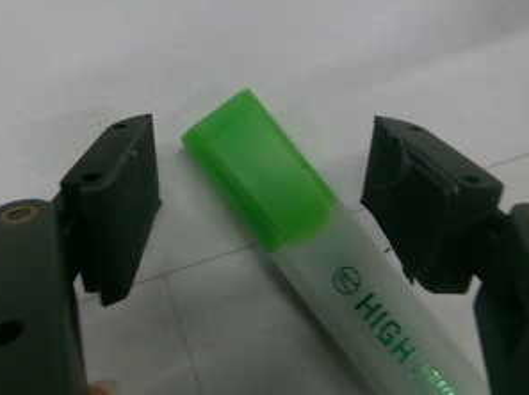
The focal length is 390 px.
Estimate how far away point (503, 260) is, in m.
0.066
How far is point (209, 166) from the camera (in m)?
0.103
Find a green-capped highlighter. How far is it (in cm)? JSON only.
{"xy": [305, 235], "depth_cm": 9.9}
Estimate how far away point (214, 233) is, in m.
0.111
